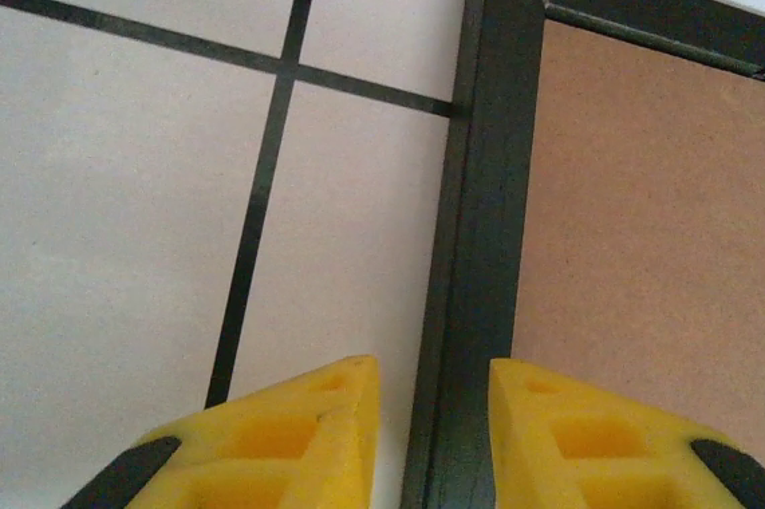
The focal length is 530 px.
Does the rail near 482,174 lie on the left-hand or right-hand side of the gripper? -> right
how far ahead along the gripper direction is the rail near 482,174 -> about 1.4 in
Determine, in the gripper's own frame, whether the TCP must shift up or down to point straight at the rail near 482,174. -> up
